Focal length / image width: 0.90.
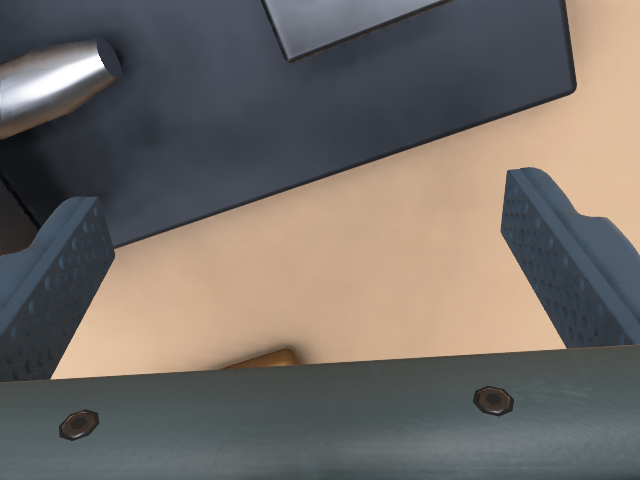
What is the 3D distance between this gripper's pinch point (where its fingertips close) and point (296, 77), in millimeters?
49

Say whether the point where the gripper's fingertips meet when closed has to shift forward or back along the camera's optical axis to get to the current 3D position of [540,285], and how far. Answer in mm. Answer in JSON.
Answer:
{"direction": "back", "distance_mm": 28}

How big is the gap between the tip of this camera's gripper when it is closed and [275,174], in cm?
4.4

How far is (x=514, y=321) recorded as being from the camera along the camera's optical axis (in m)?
0.27

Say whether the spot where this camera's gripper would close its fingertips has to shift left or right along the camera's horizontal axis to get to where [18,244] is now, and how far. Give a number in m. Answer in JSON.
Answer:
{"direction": "left", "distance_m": 0.082}

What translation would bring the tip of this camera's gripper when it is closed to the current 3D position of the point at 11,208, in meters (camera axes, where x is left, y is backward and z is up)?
(0.085, -0.006, 0.002)

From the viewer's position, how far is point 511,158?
22.5 centimetres

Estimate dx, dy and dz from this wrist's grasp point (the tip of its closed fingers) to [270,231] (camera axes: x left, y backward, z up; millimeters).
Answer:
(16, -78, -4)

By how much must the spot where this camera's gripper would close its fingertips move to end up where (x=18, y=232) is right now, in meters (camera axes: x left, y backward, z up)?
(0.083, -0.005, -0.005)

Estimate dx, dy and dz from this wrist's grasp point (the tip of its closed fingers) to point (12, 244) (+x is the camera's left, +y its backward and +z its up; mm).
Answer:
(83, -1, -9)

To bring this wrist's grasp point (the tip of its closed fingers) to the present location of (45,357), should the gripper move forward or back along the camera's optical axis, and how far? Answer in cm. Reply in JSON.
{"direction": "back", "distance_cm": 4.0}

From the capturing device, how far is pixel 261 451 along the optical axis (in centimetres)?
6.6

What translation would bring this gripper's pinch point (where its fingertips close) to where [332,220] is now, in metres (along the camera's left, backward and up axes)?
(-0.010, -0.075, 0.001)

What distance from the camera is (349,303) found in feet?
0.86

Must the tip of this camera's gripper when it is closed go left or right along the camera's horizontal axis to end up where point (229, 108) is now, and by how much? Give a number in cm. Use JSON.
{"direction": "left", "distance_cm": 2.5}

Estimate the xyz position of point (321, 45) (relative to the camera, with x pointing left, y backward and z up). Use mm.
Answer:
(0, -155, 52)

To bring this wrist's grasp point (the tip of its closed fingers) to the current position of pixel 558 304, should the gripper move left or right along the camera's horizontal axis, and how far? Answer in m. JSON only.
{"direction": "right", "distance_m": 0.057}
